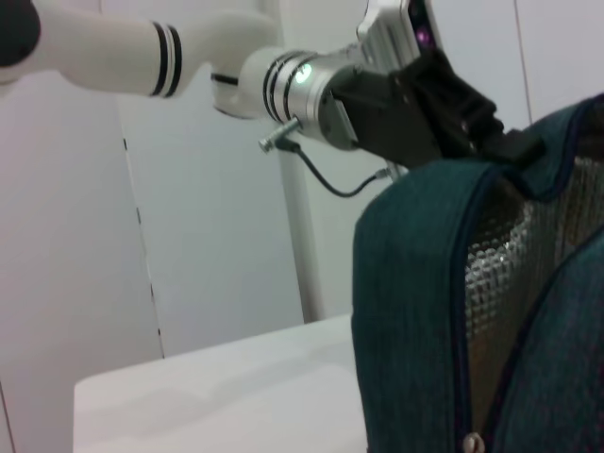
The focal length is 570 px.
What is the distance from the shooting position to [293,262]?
141.0cm

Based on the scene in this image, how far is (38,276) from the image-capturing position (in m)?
1.36

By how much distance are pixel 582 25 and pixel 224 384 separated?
0.52 meters

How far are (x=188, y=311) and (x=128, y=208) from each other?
11.81 inches

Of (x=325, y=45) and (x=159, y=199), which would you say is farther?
(x=159, y=199)

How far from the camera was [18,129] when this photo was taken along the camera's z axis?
52.97 inches

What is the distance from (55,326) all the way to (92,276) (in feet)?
0.46

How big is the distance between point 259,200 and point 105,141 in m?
0.41

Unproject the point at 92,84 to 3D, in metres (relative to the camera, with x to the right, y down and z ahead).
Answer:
(-0.164, -0.110, 0.439)

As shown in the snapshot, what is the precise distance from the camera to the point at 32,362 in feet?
4.42

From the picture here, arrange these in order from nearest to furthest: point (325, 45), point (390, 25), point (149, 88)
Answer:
point (390, 25) → point (149, 88) → point (325, 45)

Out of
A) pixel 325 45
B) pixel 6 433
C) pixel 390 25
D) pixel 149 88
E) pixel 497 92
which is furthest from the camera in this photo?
pixel 6 433

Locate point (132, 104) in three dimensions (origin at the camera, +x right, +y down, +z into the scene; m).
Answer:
(-0.424, -0.299, 1.388)

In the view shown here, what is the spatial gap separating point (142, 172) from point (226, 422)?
1.03m

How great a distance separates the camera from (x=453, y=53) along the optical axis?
767 millimetres

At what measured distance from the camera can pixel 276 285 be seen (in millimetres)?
1417

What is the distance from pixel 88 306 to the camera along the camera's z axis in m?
1.40

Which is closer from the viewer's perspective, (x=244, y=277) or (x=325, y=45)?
(x=325, y=45)

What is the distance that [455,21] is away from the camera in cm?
75.4

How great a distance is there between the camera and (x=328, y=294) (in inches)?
49.70

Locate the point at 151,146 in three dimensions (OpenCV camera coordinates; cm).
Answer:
(-38.3, -20.0, 140.2)

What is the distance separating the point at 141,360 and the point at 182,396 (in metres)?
0.94

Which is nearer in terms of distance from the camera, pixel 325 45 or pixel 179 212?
pixel 325 45
